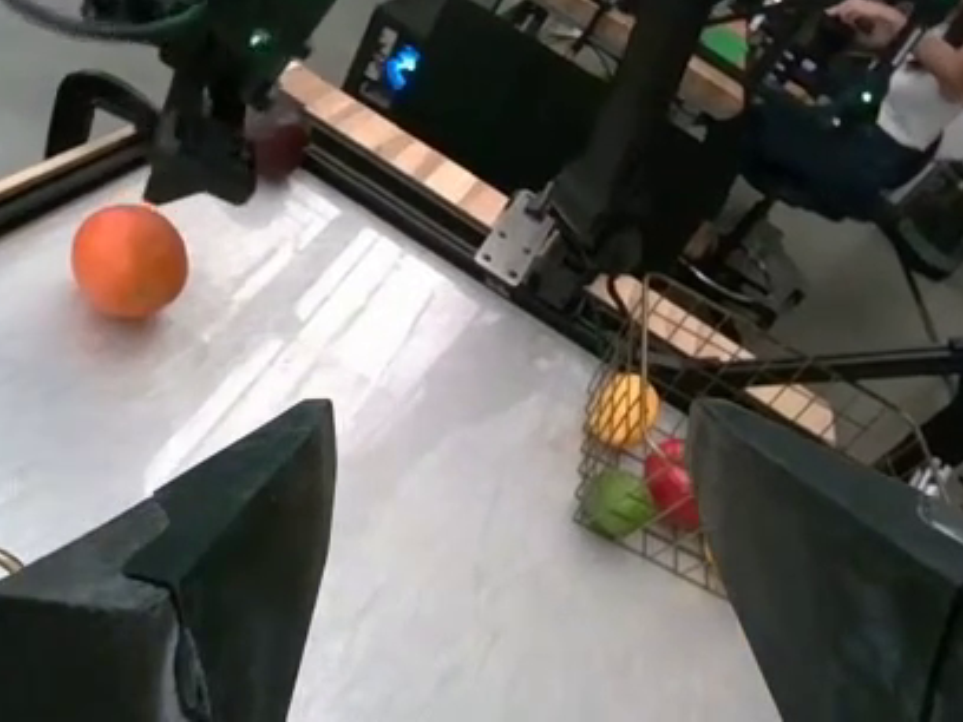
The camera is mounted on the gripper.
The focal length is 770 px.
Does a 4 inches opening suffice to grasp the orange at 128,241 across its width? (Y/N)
Y.
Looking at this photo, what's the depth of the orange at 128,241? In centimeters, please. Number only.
48.8
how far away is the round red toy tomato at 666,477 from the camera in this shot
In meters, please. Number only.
0.575
